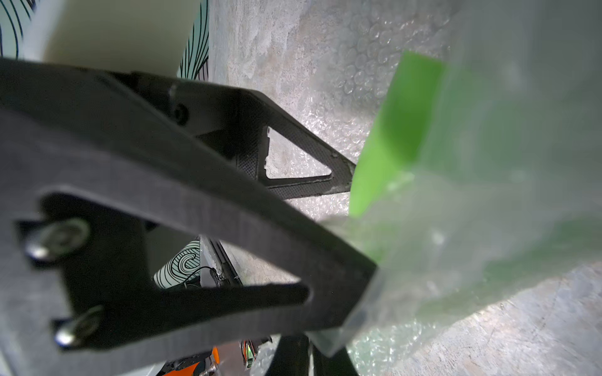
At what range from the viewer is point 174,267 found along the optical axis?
649 millimetres

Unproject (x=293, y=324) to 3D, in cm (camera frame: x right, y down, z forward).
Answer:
(-0.3, 3.7, 6.0)

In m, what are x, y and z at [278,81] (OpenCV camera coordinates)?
(-0.032, -0.114, 0.246)

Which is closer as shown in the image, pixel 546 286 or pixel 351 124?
pixel 546 286

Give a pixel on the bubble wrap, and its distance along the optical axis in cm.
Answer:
[328, 338], 6.6 cm

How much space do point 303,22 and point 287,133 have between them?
0.147 metres

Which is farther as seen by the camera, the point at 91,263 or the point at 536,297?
the point at 536,297

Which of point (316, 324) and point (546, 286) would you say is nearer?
point (316, 324)

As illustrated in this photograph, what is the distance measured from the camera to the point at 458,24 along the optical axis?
116mm

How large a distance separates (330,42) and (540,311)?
0.215m

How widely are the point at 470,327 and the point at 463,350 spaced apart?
0.060 ft

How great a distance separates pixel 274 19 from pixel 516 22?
0.218m

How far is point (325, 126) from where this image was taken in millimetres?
196

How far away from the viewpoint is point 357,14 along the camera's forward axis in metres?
0.160

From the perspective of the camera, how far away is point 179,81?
8.2 centimetres

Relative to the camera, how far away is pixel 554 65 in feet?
0.316

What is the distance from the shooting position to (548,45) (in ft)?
0.315

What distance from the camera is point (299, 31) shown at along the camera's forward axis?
209 mm
